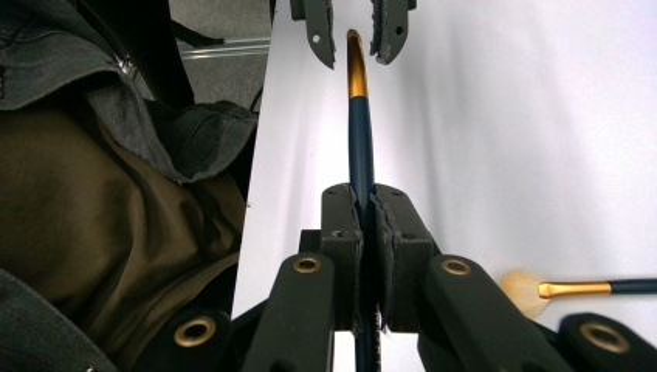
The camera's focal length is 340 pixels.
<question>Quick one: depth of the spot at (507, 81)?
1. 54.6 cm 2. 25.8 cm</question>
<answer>2.</answer>
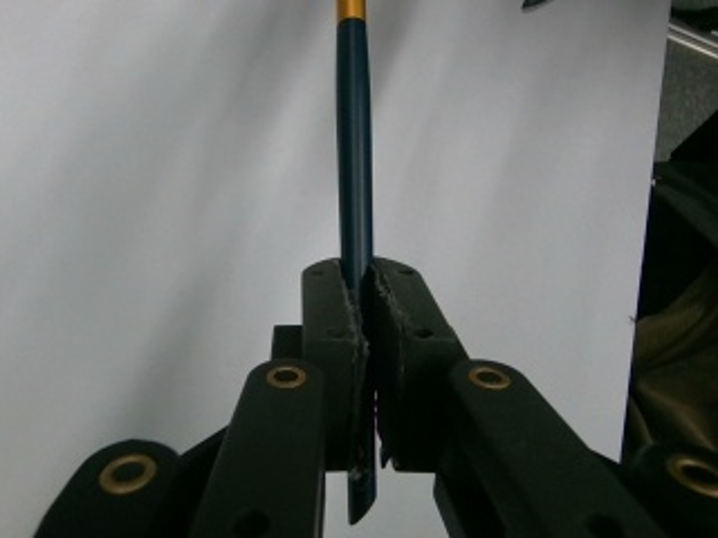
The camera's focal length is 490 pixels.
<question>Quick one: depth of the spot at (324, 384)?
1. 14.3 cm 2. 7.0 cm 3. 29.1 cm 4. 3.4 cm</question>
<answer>2.</answer>
